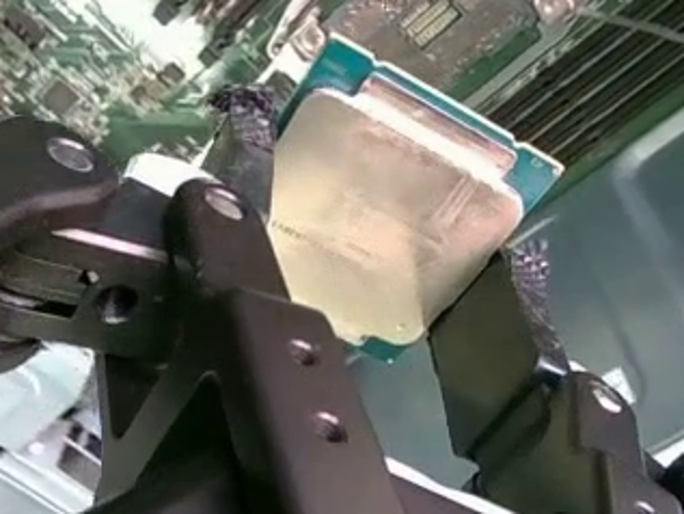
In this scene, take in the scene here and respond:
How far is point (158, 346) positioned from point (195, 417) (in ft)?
0.07

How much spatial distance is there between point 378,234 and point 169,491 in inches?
3.22

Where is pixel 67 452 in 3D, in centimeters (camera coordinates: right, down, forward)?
(-10.9, 7.8, 33.5)

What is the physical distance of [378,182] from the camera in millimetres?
141

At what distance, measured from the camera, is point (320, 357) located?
0.09 metres

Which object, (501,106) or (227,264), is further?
(501,106)

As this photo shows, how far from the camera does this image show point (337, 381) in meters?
0.09

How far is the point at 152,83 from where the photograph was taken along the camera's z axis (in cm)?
32.0

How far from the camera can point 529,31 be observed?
311 millimetres

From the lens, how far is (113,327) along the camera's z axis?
0.10 m

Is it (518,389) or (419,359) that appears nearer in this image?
(518,389)

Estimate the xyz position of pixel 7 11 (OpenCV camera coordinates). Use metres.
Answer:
(-0.121, -0.089, 0.306)

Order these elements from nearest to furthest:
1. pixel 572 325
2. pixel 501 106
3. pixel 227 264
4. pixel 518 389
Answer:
1. pixel 227 264
2. pixel 518 389
3. pixel 572 325
4. pixel 501 106

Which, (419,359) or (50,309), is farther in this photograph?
(419,359)

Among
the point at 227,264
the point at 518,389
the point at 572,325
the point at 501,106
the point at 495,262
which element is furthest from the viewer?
the point at 501,106

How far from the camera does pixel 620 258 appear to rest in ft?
0.98

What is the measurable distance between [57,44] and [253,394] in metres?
0.27

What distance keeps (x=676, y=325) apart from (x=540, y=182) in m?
0.14

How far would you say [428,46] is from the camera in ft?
1.02

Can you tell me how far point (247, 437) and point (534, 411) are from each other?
61 millimetres

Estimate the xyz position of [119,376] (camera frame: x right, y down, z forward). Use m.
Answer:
(-0.028, 0.015, 0.106)

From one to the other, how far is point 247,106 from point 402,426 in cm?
20.5

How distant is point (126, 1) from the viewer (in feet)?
1.00
